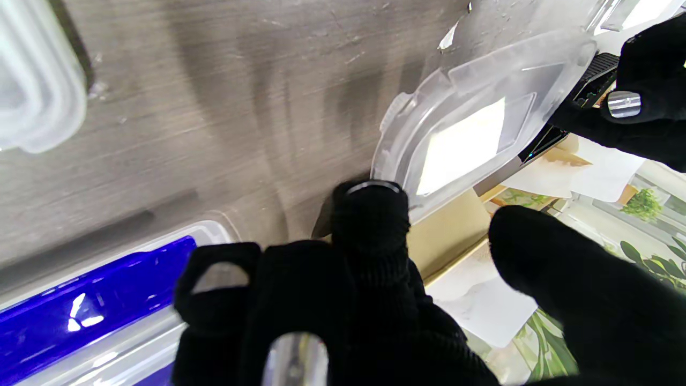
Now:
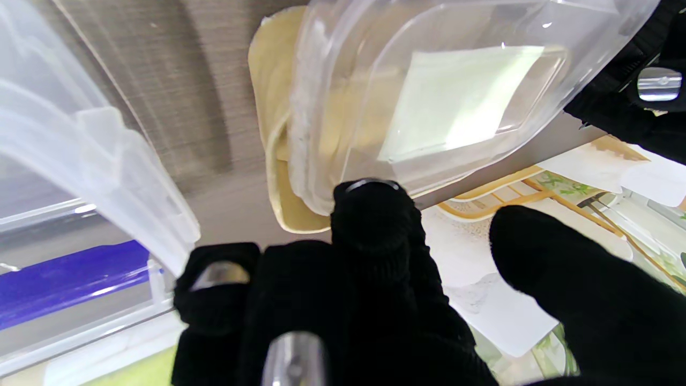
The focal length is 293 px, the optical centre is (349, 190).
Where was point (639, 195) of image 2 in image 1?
[585, 197]
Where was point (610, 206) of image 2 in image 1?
[562, 210]
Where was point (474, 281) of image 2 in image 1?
[463, 293]
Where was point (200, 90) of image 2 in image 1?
[282, 226]
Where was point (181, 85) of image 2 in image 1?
[274, 228]
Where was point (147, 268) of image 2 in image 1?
hidden
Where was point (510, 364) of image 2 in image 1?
[498, 354]
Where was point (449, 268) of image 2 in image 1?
[442, 285]
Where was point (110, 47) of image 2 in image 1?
[247, 225]
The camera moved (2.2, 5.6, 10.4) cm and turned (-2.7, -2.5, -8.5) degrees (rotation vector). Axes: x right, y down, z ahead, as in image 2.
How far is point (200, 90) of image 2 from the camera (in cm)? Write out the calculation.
Match in image 1: (282, 226)
Lens distortion: small
Without the rotation = (282, 226) rotated by (2.7, 2.5, 8.5) degrees = (292, 203)
Shift in y = 203 - 90 = 113 px
Pixels from centre = 203 - 190 = 13 px
Depth = (focal length * move down - pixels from centre * move ahead) / shift = (293 * 5.6 - 13 * 10.4) / 113 = (1640.8 - 135.2) / 113 = 1505.6 / 113 = 13.3 cm
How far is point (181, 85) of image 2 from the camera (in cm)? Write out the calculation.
Match in image 1: (274, 228)
Lens distortion: small
Without the rotation = (274, 228) rotated by (2.7, 2.5, 8.5) degrees = (284, 203)
Shift in y = 203 - 85 = 118 px
Pixels from centre = 203 - 190 = 13 px
Depth = (focal length * move down - pixels from centre * move ahead) / shift = (293 * 5.6 - 13 * 10.4) / 118 = (1640.8 - 135.2) / 118 = 1505.6 / 118 = 12.8 cm
